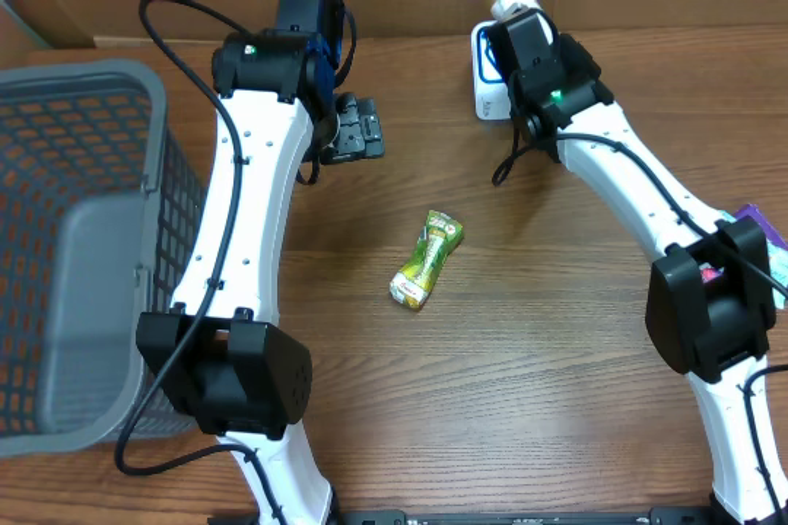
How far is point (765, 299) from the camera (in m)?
0.556
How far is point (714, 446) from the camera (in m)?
0.651
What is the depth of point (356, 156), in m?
0.712
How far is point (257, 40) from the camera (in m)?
0.522
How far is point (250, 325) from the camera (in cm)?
44.8
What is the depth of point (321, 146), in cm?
66.6
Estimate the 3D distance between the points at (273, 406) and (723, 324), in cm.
36.8
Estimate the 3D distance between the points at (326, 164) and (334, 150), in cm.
2.2
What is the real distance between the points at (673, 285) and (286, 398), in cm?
30.7
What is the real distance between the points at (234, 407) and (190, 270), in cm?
11.0
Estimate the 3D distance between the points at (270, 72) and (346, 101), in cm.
19.7
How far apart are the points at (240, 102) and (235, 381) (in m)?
0.210
